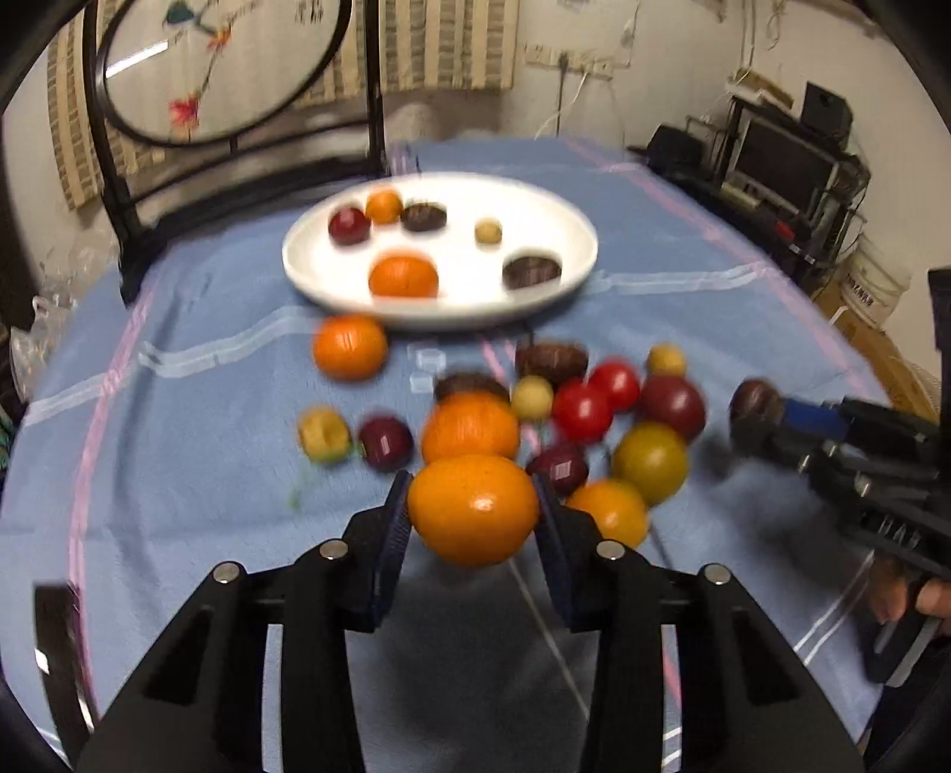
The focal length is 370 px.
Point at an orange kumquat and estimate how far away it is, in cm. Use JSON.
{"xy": [472, 509], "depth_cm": 9.3}
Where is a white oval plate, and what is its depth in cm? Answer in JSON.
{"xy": [534, 197], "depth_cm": 32.5}
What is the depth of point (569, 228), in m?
0.294
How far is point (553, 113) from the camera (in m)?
0.923
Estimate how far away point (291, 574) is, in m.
0.066
